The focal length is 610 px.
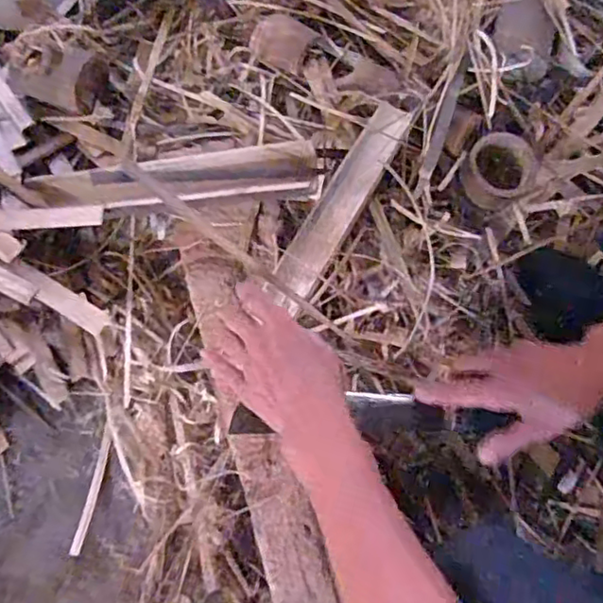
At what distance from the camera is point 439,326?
0.636 meters

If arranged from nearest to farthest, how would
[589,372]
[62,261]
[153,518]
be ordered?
[589,372] → [153,518] → [62,261]

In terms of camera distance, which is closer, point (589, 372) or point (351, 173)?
point (589, 372)

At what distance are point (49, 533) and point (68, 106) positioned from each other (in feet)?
1.552

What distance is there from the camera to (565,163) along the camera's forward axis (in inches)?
26.70

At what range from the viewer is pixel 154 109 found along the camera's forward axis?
2.439ft

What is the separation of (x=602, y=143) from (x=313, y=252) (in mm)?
382

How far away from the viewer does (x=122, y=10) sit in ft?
2.681

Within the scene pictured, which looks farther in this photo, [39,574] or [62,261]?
[62,261]

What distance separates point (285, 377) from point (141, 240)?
1.026 ft

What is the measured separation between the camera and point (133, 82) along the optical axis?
2.474 feet

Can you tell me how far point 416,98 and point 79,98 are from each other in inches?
16.30

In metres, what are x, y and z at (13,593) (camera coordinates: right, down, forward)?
(-0.255, 0.253, 0.604)

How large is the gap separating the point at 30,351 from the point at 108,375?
0.081 meters

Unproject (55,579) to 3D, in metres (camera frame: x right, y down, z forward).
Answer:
(-0.220, 0.245, 0.607)

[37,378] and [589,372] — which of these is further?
[37,378]

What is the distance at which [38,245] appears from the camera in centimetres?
69.3

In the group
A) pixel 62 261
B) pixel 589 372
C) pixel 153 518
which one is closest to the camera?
pixel 589 372

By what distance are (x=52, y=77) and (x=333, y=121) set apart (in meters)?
0.366

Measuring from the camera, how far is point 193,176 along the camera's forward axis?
1.914 feet

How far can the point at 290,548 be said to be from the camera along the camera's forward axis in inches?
21.70

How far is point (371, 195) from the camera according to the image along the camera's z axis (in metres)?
0.645

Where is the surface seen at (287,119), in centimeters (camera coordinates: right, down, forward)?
(-1.5, -22.1, 70.3)
